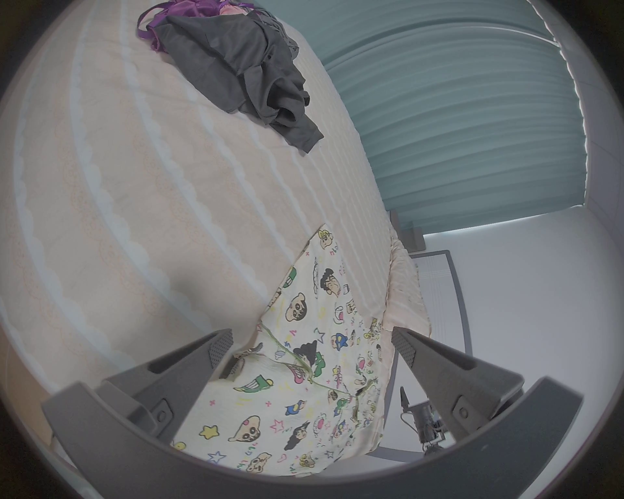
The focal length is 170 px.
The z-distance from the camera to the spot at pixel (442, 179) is 1.170 m.
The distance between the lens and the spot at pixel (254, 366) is 0.165 m.
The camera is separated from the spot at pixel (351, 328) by 0.392 m.
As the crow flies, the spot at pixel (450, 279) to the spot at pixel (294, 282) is 1.332 m.
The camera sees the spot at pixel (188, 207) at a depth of 0.147 m.
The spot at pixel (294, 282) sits 0.257 m from the camera.
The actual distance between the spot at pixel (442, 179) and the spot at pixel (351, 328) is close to 1.530 m.
